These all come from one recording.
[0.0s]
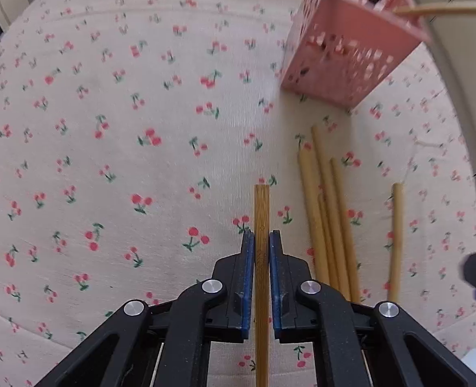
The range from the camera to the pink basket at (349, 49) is 127 mm.
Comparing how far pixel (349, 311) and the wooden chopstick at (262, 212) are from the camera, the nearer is pixel (349, 311).
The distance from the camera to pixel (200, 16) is 194 mm.
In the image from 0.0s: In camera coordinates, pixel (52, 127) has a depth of 155 mm.
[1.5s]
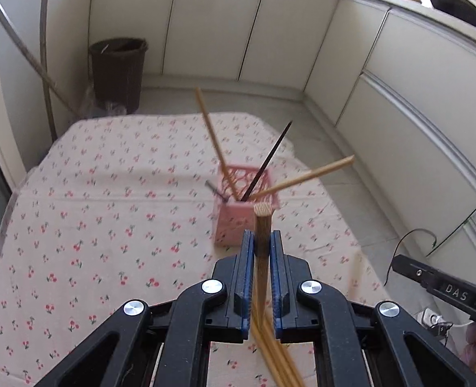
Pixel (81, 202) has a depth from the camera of 358 mm.
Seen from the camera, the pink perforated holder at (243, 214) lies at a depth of 311 mm.
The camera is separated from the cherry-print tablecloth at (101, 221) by 347 mm.
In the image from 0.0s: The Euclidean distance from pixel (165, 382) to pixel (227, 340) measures 26 mm.
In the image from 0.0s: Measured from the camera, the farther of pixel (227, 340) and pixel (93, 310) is pixel (93, 310).
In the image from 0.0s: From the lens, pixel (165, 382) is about 41 mm away.
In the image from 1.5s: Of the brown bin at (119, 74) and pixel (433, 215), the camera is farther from the brown bin at (119, 74).
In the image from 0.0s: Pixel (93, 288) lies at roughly 138 mm from the camera.
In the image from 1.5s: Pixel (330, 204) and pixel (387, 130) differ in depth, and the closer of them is pixel (330, 204).
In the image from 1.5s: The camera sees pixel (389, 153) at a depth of 806 mm.
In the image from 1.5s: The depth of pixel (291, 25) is 1030 mm.
